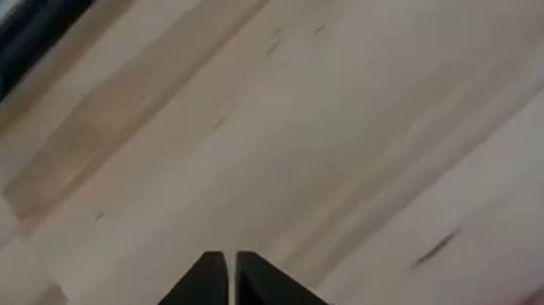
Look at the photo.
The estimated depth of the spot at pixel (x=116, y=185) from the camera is 248 millimeters.
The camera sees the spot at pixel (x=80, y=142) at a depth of 252 millimeters.
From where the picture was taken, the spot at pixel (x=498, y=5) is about 241 millimeters away.
